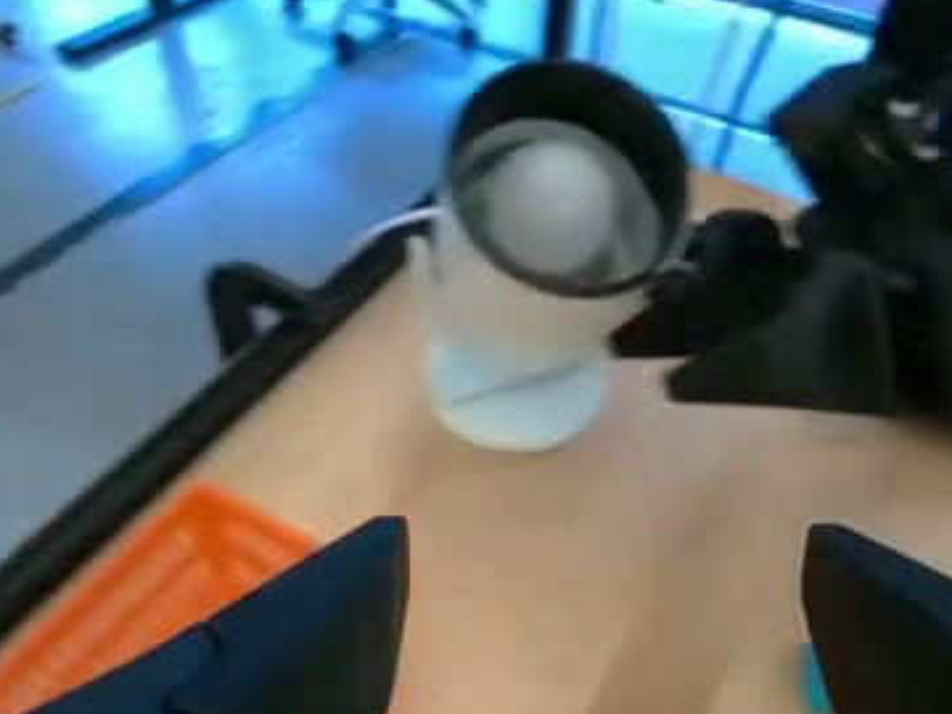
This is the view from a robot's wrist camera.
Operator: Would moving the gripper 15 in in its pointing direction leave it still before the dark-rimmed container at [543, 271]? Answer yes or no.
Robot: No
